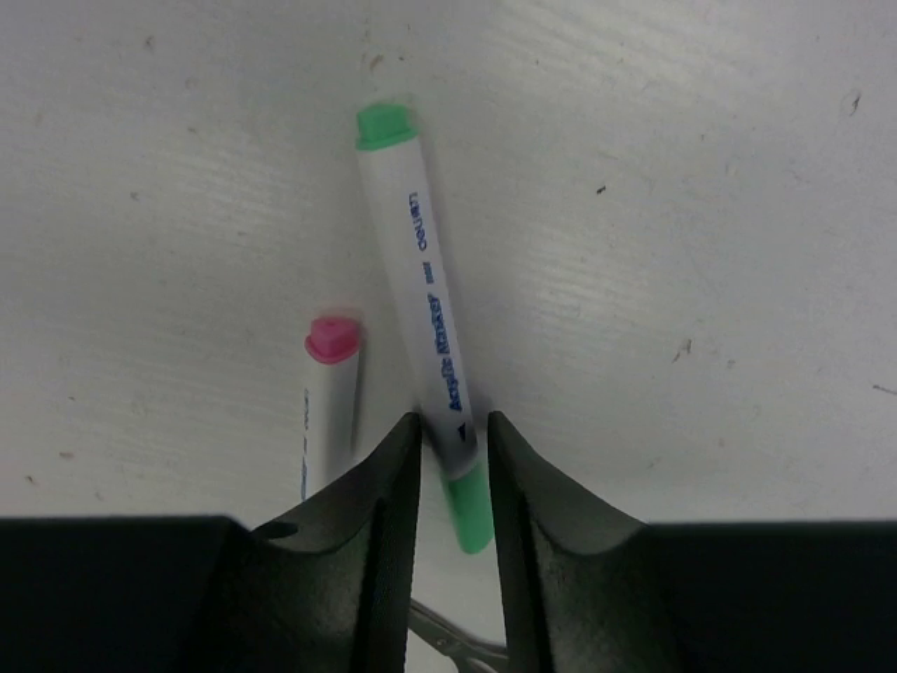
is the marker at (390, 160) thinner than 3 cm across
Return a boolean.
True
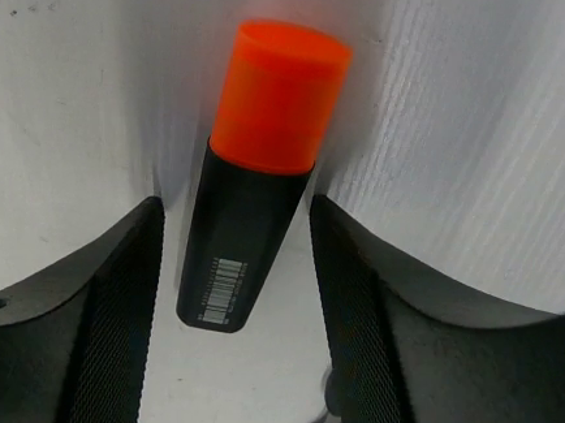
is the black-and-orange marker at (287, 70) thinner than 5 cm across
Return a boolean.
True
